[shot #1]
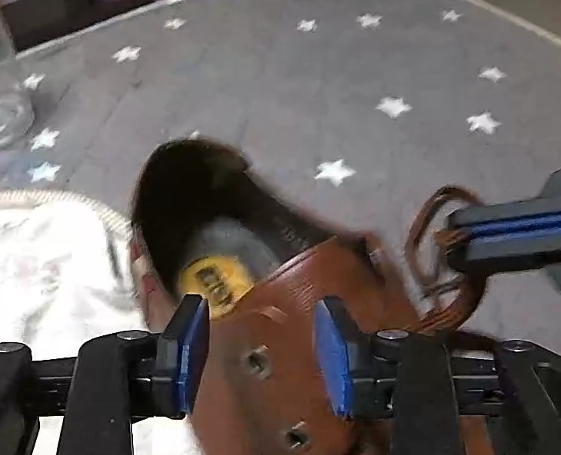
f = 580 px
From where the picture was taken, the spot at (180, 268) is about 27.1 centimetres away.
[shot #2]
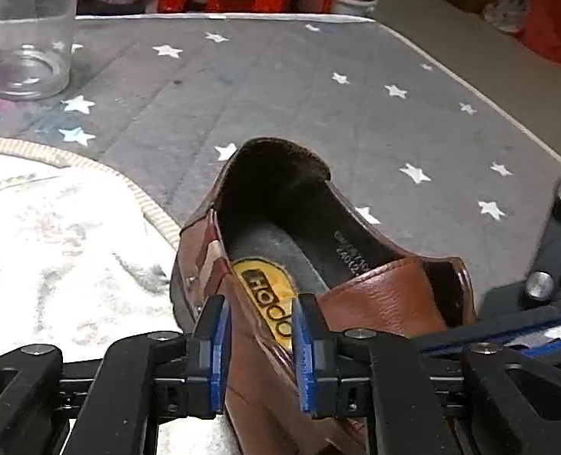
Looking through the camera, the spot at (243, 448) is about 20.7 centimetres away.
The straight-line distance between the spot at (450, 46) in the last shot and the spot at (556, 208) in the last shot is 294.2 centimetres.
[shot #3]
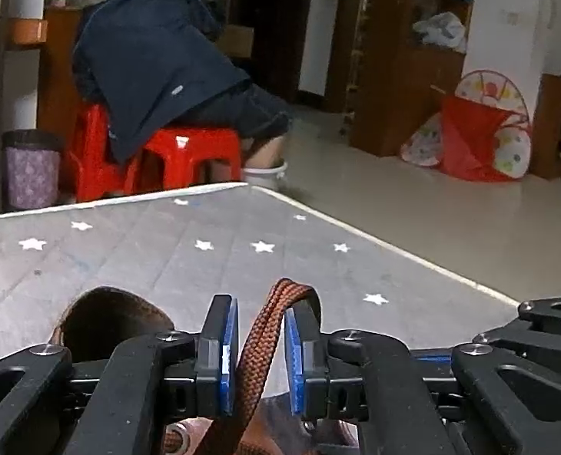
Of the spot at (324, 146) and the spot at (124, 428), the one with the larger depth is the spot at (324, 146).
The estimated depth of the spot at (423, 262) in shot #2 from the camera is 21.2 centimetres.
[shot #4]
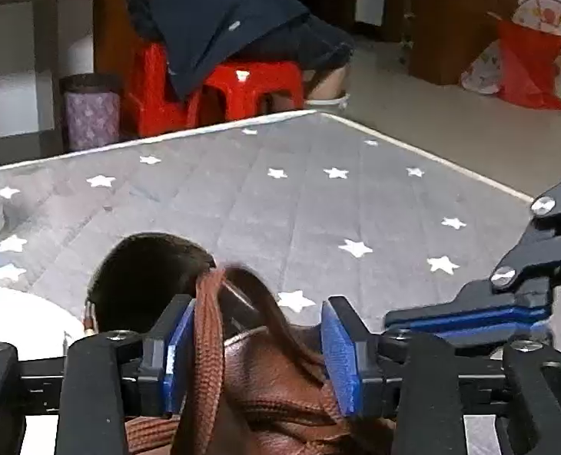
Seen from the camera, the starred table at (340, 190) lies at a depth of 53.1 centimetres.
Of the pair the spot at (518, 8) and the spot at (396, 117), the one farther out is the spot at (518, 8).
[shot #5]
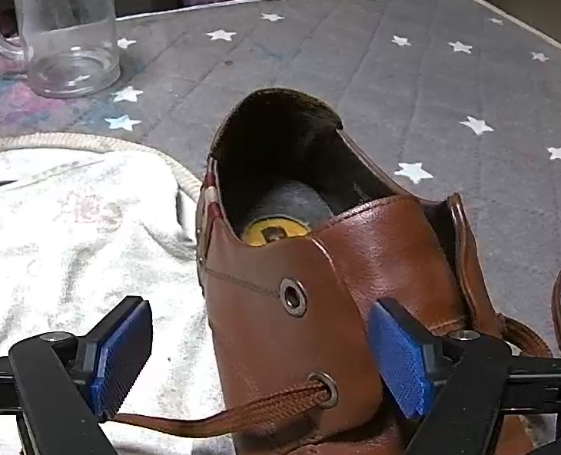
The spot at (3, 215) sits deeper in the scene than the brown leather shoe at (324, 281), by 14.1 centimetres.
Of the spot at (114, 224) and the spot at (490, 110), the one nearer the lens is the spot at (114, 224).
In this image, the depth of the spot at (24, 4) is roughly 35.2 centimetres.
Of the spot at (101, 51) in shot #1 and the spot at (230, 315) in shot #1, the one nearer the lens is the spot at (230, 315) in shot #1.
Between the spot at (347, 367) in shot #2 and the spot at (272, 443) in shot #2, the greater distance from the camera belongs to the spot at (272, 443) in shot #2.
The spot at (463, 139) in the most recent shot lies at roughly 39.8 centimetres from the camera.
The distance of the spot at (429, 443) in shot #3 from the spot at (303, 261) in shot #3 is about 49.6 centimetres.
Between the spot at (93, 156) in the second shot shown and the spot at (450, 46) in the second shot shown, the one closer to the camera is the spot at (93, 156) in the second shot shown.
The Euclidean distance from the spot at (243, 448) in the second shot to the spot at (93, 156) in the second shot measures 21.9 centimetres.
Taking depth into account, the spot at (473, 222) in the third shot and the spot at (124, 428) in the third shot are 293.3 centimetres apart.
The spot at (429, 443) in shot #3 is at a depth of 6.9 centimetres.
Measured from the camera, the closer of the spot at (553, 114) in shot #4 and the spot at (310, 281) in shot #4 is the spot at (310, 281) in shot #4.
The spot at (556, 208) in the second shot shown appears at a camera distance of 15.3 centimetres.
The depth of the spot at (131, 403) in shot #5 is 22.8 centimetres.
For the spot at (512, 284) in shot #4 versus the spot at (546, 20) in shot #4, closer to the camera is the spot at (512, 284) in shot #4.
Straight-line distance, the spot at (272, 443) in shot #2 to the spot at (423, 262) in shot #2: 8.6 centimetres.
